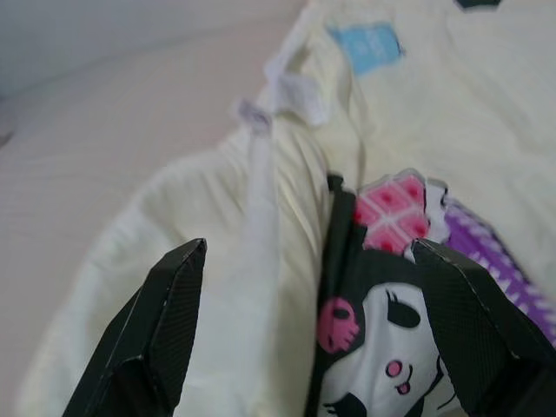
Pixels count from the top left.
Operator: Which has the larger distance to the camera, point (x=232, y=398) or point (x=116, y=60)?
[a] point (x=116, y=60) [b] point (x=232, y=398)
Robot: a
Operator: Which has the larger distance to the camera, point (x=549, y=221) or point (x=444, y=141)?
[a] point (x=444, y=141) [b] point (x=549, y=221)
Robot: a
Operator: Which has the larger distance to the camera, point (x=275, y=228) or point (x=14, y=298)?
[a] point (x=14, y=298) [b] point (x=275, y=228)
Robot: a
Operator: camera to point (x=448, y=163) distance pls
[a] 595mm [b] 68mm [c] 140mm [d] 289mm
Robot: d
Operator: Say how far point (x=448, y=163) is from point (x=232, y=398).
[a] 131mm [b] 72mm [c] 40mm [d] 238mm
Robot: d
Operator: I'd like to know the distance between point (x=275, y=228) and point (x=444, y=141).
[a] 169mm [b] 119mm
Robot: a
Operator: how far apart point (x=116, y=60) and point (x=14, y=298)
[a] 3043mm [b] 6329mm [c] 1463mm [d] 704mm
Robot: d
